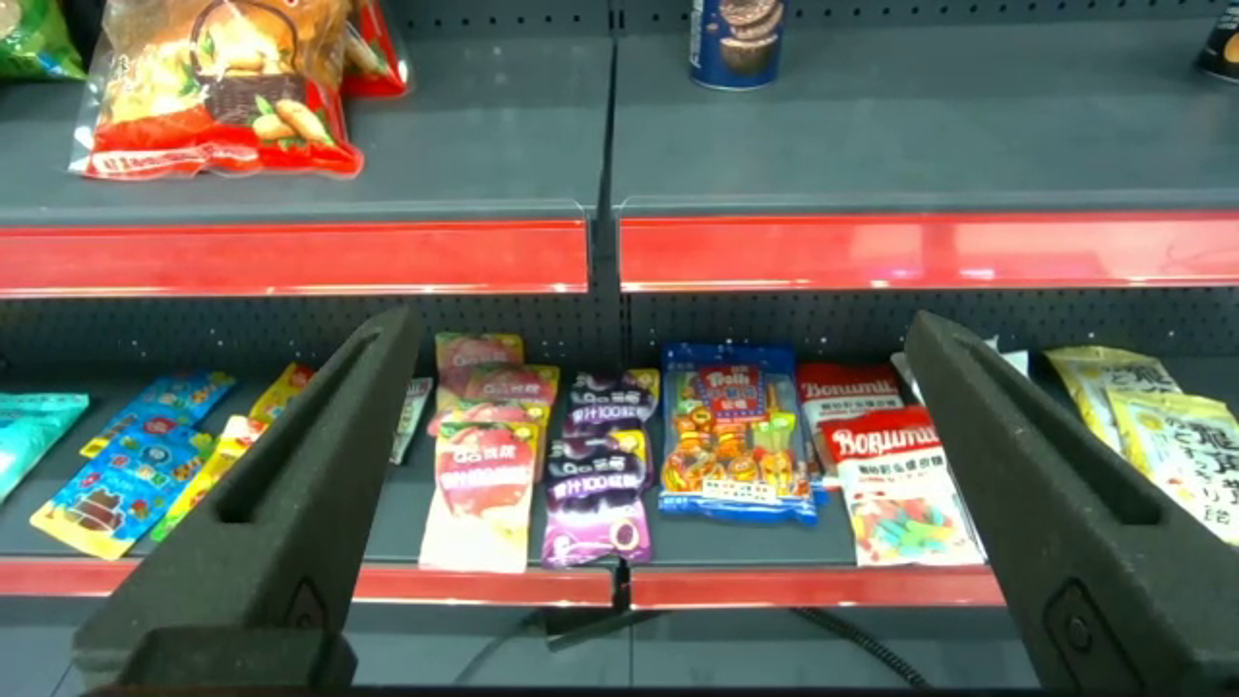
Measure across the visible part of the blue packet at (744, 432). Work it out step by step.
Actual size ~ 14.7 cm
Endpoints: (667, 430), (802, 435)
Apparent size = sqrt((802 - 667)**2 + (435 - 430)**2) = 135 px
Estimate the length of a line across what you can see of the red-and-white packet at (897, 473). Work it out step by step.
Actual size ~ 16.3 cm
Endpoints: (880, 410), (921, 561)
Apparent size = sqrt((921 - 880)**2 + (561 - 410)**2) = 156 px
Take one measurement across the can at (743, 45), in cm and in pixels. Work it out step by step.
Actual size ~ 6.2 cm
Endpoints: (692, 45), (781, 45)
Apparent size = 781 - 692 = 89 px
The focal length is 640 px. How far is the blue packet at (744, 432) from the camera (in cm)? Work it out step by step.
Depth = focal length * actual size / apparent size = 640 * 14.7 / 135 = 69.7 cm
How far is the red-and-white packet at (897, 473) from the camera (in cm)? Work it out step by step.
Depth = focal length * actual size / apparent size = 640 * 16.3 / 156 = 66.9 cm
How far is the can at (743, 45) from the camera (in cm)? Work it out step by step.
Depth = focal length * actual size / apparent size = 640 * 6.2 / 89 = 44.6 cm
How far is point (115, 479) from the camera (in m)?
0.707
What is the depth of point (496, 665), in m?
0.918
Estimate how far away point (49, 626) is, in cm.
101.1
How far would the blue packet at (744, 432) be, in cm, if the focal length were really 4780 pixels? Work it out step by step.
Depth = focal length * actual size / apparent size = 4780 * 14.7 / 135 = 520.5 cm
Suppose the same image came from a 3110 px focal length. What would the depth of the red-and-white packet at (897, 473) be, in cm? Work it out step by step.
Depth = focal length * actual size / apparent size = 3110 * 16.3 / 156 = 325.0 cm
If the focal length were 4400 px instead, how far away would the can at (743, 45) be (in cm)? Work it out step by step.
Depth = focal length * actual size / apparent size = 4400 * 6.2 / 89 = 306.5 cm
